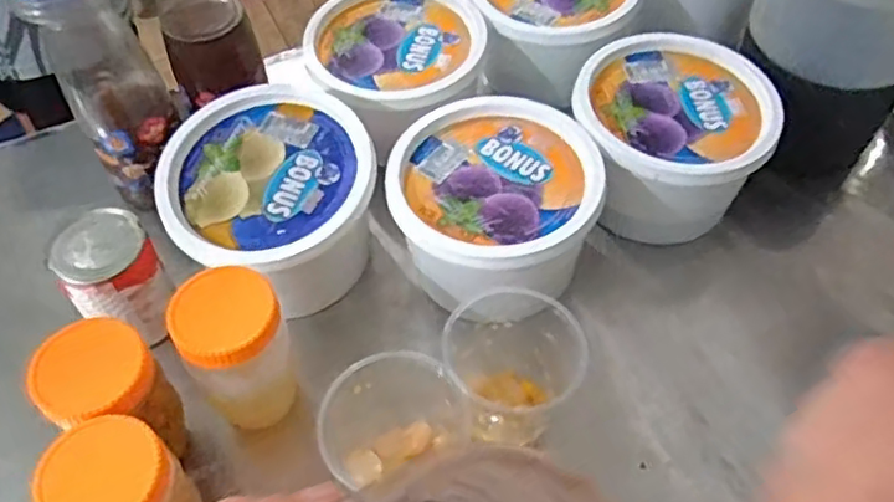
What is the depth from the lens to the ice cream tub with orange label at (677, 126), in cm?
69.0
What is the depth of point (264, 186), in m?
0.58
